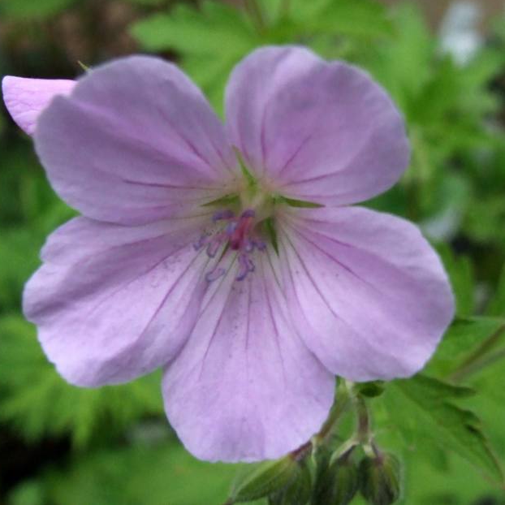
In this image, the depth of the geranium flower at x=230, y=242 is roughly 3.7in.
The width of the geranium flower at x=230, y=242 is 1.1in.
